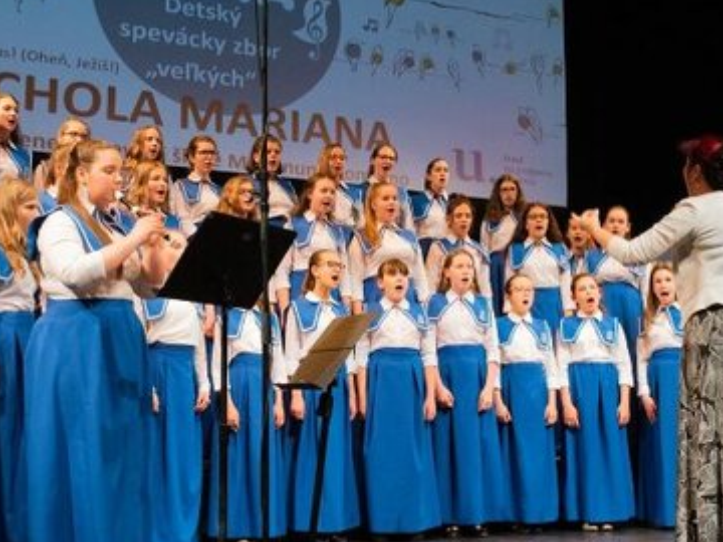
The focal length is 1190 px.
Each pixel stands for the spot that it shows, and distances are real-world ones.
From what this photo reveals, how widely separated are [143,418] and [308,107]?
3.89 m

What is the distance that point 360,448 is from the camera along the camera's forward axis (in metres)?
6.56

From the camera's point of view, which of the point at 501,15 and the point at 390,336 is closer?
the point at 390,336

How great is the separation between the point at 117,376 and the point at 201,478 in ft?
6.60

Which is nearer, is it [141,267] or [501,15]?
[141,267]

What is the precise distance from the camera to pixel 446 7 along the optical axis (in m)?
8.36

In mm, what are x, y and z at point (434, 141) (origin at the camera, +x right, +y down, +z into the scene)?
(502, -889, 8200)

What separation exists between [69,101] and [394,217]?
6.55 ft

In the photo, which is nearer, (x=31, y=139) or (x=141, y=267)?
(x=141, y=267)

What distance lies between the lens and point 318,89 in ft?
25.4

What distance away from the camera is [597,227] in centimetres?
432

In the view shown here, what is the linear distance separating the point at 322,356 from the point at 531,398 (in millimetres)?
3235

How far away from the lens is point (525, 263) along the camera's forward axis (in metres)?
7.48

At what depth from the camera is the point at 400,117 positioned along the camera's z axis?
26.5ft

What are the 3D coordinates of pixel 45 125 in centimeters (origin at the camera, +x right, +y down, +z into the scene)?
(-180, -83, 677)

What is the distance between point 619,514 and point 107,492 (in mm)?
3952

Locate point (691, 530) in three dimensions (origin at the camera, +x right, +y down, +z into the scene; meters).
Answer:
(1.20, 0.94, 4.34)

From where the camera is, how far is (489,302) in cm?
693

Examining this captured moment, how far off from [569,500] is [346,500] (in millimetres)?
1509

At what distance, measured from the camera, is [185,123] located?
720 centimetres

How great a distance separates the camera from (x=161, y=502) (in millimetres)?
5665

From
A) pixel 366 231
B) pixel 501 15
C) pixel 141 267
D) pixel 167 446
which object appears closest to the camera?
pixel 141 267

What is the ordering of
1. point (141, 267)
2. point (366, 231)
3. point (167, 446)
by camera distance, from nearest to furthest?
point (141, 267), point (167, 446), point (366, 231)
